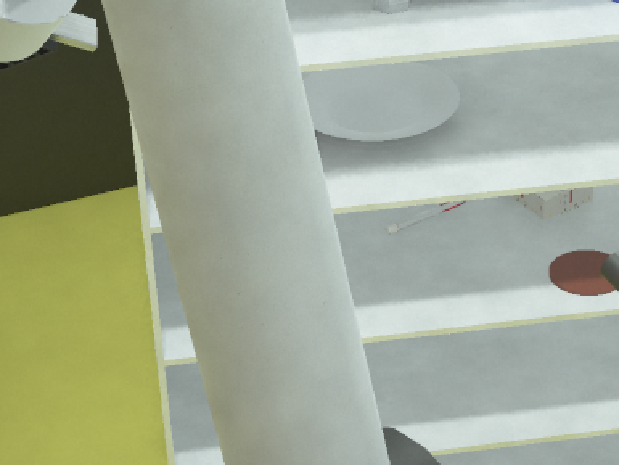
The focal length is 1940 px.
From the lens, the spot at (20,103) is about 2.89 m away.
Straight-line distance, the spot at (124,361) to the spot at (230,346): 1.82 m.
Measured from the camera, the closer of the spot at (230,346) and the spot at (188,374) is the spot at (230,346).
